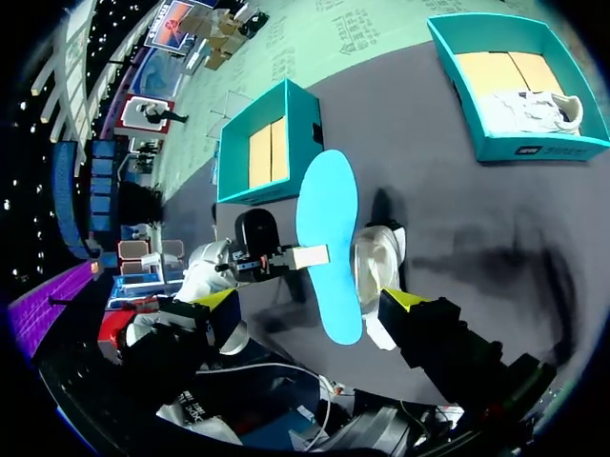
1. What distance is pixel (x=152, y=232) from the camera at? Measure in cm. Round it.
577 cm
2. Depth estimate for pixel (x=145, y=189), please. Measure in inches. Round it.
208 in
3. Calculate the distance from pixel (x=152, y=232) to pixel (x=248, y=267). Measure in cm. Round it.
793 cm
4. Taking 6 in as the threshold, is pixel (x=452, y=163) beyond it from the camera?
yes
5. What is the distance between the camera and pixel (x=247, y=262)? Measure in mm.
256 mm
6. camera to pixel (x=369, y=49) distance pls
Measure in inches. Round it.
47 in
